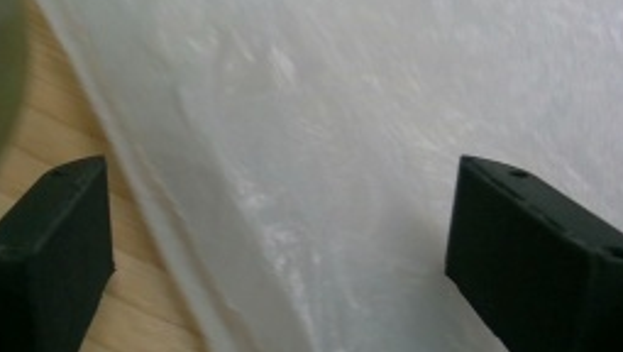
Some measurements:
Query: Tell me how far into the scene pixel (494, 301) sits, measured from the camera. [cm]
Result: 10.0 centimetres
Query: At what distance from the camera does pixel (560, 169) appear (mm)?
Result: 175 millimetres
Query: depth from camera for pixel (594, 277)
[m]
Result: 0.078 metres
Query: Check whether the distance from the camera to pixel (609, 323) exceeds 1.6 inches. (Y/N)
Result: Y
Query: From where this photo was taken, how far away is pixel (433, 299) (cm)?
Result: 15.3 centimetres
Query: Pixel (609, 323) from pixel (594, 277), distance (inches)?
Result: 0.3 inches
